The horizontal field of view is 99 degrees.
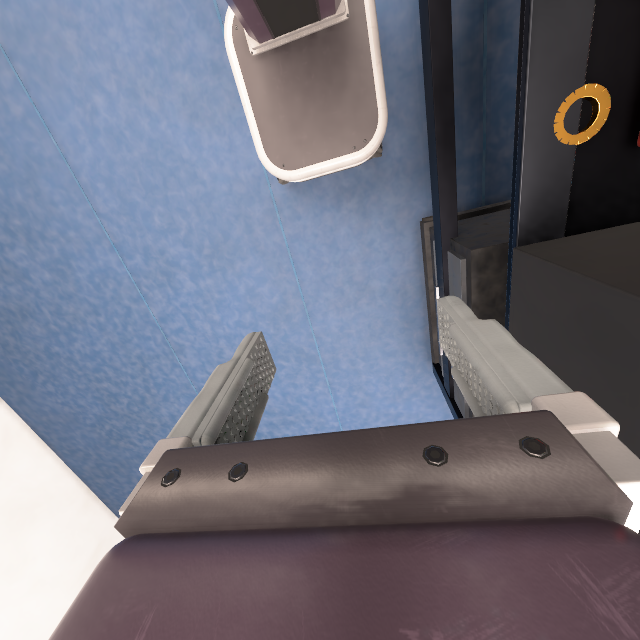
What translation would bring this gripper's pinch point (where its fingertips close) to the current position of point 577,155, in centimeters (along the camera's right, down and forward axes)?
(24.7, -17.8, 12.5)

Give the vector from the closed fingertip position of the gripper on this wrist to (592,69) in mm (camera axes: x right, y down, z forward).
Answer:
(233, -239, 96)

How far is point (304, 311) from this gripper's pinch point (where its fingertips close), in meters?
1.184

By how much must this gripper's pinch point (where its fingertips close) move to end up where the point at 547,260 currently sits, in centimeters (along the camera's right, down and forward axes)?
(19.5, -6.5, 10.0)

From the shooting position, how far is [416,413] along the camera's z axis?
5.123ft

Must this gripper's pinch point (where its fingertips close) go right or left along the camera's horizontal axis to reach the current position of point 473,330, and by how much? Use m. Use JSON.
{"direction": "right", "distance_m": 0.043}

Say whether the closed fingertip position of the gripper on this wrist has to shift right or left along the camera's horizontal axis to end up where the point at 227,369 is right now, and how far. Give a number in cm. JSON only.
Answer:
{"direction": "left", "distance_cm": 5.8}

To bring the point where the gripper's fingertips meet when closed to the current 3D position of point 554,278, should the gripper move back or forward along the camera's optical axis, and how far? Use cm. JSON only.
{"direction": "forward", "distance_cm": 9.3}

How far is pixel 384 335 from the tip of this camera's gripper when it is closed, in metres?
1.240

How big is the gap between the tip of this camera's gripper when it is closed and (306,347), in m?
1.283

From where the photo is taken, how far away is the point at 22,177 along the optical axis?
116.4cm

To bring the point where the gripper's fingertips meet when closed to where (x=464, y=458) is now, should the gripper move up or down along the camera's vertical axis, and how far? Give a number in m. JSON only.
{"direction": "down", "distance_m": 0.017}

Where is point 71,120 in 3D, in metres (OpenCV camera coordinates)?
(-0.962, -0.772, 1.051)

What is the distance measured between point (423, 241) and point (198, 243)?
97.6cm

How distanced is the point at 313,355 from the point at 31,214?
4.778ft

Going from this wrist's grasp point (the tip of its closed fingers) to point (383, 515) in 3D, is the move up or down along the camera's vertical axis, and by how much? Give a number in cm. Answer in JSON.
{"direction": "down", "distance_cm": 2.4}

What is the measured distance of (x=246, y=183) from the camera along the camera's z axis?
1.096 meters

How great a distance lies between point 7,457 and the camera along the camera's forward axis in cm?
180.3

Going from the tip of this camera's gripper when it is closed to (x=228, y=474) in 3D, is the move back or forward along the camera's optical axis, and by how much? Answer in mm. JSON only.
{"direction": "back", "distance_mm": 90}

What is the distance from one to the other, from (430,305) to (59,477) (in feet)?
9.494
